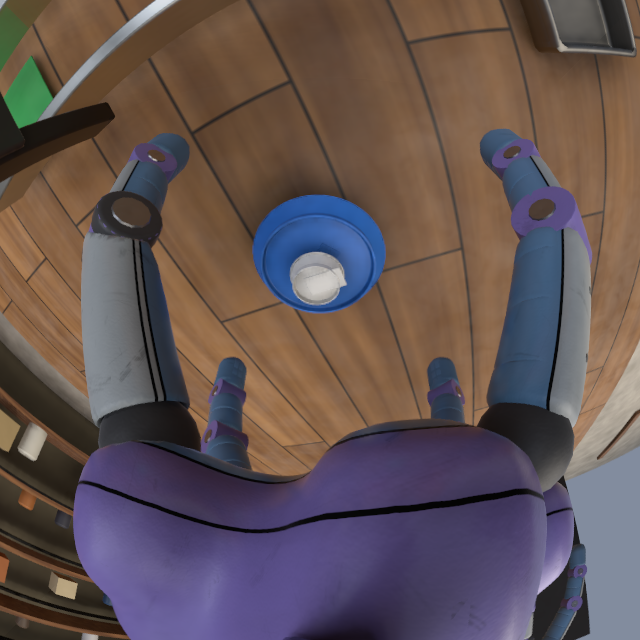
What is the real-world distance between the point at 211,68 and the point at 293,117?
0.226ft

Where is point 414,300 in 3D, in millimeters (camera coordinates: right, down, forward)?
(87, -18, 276)

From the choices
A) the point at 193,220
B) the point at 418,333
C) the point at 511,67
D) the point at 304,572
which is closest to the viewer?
the point at 304,572

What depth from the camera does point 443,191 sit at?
205 millimetres

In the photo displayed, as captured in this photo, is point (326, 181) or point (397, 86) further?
point (326, 181)

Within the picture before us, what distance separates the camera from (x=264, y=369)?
1.160 ft

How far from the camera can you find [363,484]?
0.028 meters

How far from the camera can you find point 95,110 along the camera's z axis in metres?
0.097

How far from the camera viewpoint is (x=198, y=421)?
45.9cm

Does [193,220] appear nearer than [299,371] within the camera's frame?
Yes

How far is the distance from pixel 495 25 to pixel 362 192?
166mm

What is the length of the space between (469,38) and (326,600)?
0.836 ft

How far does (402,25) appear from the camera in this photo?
0.126 meters

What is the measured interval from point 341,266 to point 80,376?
0.488m

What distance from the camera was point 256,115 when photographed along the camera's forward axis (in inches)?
6.84

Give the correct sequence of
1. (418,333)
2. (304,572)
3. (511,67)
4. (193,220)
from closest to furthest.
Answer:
(304,572)
(511,67)
(193,220)
(418,333)

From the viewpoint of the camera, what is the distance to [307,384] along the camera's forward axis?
1.212 ft

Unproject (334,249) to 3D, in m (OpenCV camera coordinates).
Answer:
(0.009, -0.046, 0.198)

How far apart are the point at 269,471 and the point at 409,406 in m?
0.366

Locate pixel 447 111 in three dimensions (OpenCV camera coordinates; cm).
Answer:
(8.7, -14.2, 16.4)

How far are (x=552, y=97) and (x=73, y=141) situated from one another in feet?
0.996

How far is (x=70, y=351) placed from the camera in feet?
1.189

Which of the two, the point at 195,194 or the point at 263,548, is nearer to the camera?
the point at 263,548
